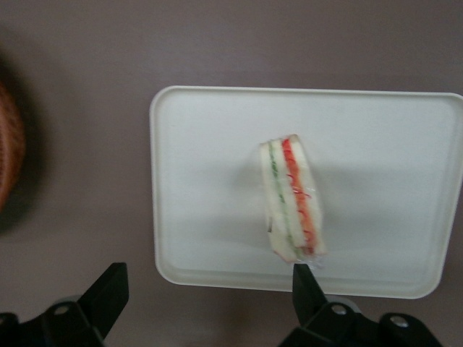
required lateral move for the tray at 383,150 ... right
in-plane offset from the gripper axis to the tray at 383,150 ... right 19.6 cm, up 5.5 cm
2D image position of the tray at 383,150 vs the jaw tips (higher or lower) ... higher
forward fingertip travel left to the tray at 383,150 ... 18.7 cm
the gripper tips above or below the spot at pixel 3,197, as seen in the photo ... below
